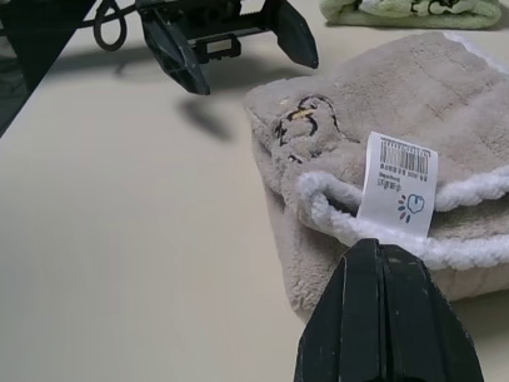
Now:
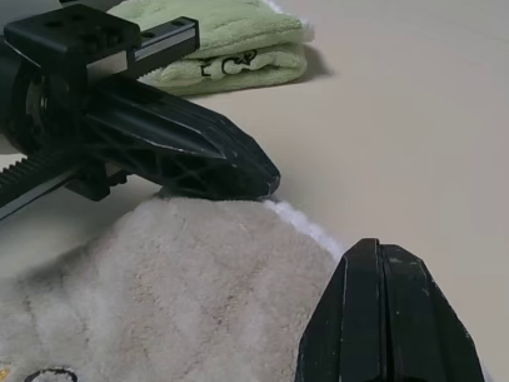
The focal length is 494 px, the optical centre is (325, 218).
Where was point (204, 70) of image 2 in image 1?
[413, 7]
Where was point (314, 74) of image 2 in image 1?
[504, 26]
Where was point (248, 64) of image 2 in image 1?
[450, 7]
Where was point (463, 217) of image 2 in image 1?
out of view
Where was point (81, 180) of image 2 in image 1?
moved
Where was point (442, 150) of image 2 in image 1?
out of view
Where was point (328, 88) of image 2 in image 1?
out of view
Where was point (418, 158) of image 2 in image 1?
out of view
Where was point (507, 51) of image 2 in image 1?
out of view
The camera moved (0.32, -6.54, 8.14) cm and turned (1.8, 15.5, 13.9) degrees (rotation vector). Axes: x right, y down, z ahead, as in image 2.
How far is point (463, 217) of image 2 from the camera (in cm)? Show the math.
Match in image 1: out of view, so can't triangulate
Depth ≈ 23.7 cm
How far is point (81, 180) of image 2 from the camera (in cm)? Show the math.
Match in image 1: it moved, so can't triangulate
Depth ≈ 18.9 cm
